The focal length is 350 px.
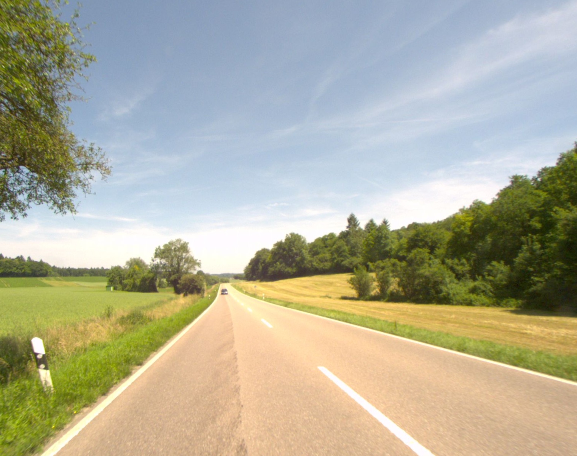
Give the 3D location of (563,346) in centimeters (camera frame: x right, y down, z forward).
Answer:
(1187, 541, 1692)

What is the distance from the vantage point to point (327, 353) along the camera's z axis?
882 centimetres

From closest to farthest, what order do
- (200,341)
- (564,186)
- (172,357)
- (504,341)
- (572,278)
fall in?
(172,357)
(200,341)
(504,341)
(572,278)
(564,186)

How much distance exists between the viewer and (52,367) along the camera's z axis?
825cm

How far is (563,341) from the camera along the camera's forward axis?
18.5 meters

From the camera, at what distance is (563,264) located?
43.0m

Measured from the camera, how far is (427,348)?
10.0m

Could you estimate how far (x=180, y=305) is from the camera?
41883 mm

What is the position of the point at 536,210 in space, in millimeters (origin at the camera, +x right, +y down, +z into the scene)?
(33667, -1515, 56695)

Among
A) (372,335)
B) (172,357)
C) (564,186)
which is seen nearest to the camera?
(172,357)

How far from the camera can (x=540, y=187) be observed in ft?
228

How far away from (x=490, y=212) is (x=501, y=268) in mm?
11787

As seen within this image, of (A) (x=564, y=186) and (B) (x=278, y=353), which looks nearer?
(B) (x=278, y=353)

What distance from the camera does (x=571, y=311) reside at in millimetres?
41703

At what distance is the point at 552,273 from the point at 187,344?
4918 cm

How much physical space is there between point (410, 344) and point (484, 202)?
58.5 meters

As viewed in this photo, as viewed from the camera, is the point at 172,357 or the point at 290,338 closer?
the point at 172,357

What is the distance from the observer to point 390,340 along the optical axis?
11.2 m

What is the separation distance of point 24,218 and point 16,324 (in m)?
13.8

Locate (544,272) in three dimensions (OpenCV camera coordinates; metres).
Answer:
(29.49, 5.89, 46.70)

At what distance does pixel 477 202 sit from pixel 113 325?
6069 cm

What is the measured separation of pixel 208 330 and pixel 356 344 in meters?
6.48
